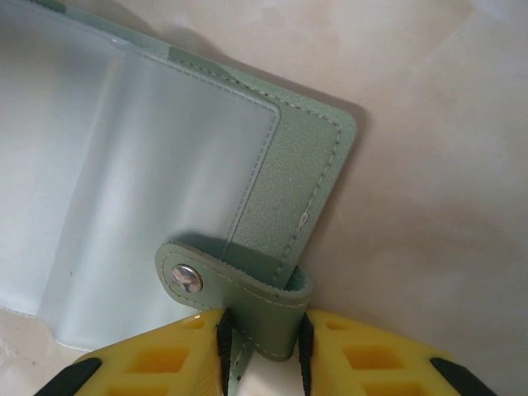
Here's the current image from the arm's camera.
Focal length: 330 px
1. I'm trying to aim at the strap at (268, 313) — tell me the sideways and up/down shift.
Right: 0.000 metres, up: 0.011 metres
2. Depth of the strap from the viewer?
0.082 metres
